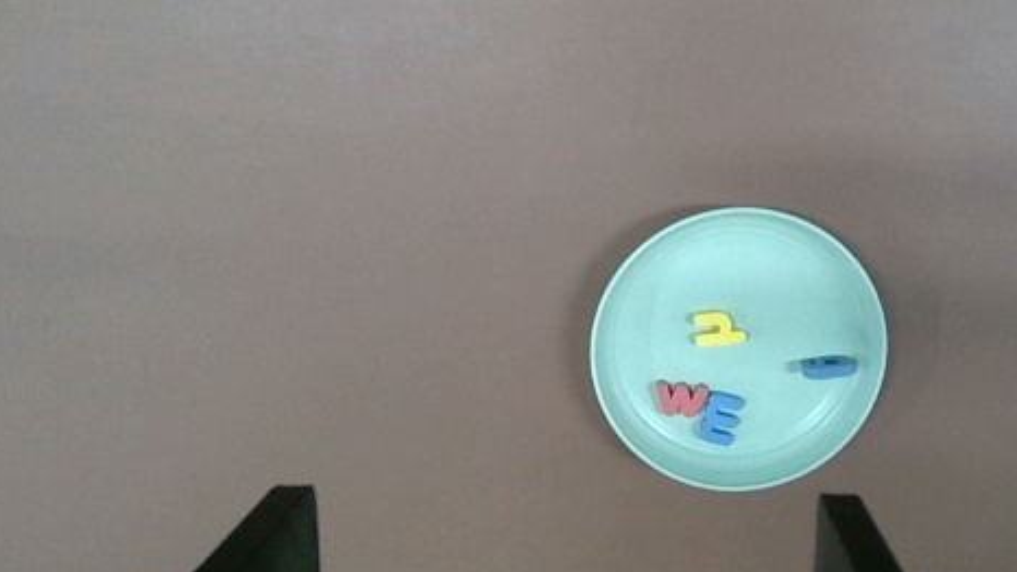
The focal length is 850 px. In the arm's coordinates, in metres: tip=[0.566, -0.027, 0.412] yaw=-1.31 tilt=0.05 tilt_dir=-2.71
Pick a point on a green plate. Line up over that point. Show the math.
Green plate: pixel (738, 398)
Spot straight below the gripper: (602, 223)
Offset right in the picture ≈ 0.093 m
Offset up in the picture ≈ -0.125 m
Picture right, in the arm's axes = (cos(yaw), sin(yaw)) = (cos(-1.31), sin(-1.31)) = (0.258, -0.966)
Picture up, in the arm's axes = (-sin(yaw), cos(yaw)) = (0.966, 0.258)
Move = offset right · picture right + offset up · picture up = 0.093 · (0.258, -0.966) + (-0.125) · (0.966, 0.258) = (-0.097, -0.122) m
Goal = tip + move = (0.566, -0.027) + (-0.097, -0.122) = (0.469, -0.149) m
Distance to move = √((-0.097)² + (-0.122)²) = 0.156 m
Lined up before moving (within 0.02 m)? 0.156 ≥ 0.02, so no
